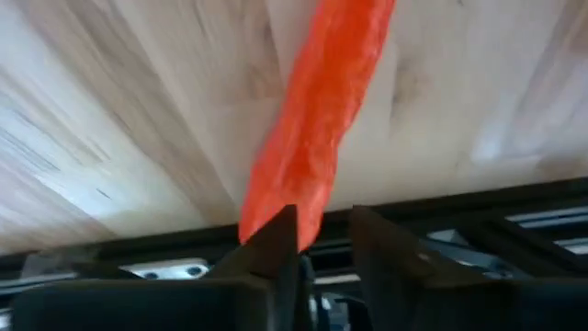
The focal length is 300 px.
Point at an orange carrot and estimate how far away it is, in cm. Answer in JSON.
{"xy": [322, 110], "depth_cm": 10.5}
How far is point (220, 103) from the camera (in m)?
0.122
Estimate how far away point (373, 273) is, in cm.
8.2
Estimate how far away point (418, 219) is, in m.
0.190
